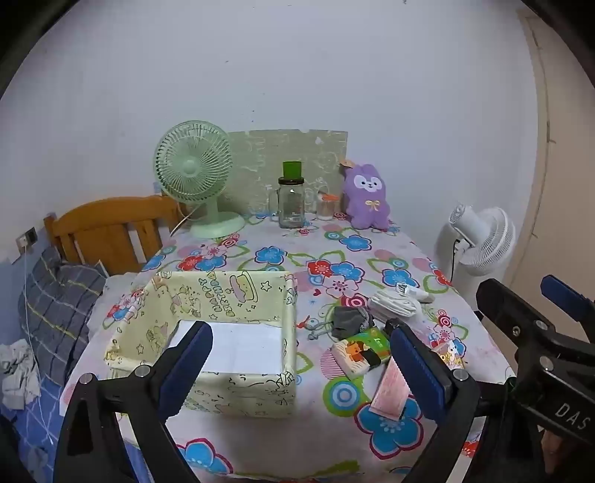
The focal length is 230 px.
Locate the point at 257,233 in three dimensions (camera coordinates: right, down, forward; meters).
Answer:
(-0.119, -0.072, 0.626)

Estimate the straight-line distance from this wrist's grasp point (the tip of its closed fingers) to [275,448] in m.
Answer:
0.170

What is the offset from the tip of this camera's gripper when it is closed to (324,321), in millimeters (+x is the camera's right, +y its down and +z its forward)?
(37, 61, 213)

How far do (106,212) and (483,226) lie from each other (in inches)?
56.98

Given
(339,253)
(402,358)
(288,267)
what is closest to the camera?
(402,358)

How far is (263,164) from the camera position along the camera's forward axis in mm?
689

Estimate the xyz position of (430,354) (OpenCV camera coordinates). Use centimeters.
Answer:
(5.5, 4.0, 7.9)

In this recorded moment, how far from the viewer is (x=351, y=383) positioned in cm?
24.9

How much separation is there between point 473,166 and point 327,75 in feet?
2.249

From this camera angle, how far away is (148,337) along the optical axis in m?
0.230

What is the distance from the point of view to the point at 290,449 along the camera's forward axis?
0.177m

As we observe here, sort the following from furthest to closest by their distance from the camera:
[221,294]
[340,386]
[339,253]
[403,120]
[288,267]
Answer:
1. [403,120]
2. [339,253]
3. [288,267]
4. [221,294]
5. [340,386]

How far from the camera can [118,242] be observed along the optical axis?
0.740 meters

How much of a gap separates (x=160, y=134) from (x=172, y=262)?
477 mm

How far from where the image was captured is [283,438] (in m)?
0.188

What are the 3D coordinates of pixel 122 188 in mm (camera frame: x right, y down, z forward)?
(-689, -278, 662)

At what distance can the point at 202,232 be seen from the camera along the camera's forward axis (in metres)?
0.607

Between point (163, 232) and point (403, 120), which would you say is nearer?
point (403, 120)

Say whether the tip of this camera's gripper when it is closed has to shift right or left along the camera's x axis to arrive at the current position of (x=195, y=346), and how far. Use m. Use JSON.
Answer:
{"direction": "left", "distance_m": 0.047}

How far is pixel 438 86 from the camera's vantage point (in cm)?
53.5

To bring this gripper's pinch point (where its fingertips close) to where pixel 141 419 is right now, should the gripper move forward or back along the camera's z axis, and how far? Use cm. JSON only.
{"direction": "back", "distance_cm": 8.8}

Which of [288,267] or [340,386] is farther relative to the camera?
[288,267]

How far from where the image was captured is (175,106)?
548 millimetres

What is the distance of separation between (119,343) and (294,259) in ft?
1.265

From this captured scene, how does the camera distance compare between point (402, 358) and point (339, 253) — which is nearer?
point (402, 358)

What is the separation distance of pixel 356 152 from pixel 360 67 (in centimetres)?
31.1

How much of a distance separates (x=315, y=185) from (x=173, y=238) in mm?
484
